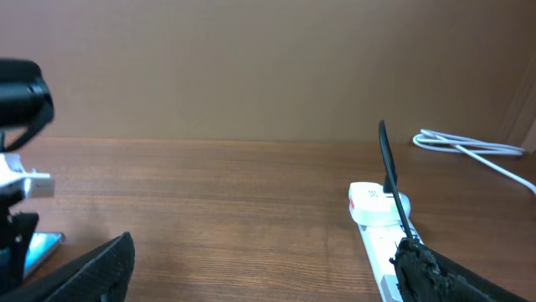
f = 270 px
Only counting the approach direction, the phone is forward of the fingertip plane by 7 in.
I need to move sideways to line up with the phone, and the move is 11 in to the left.
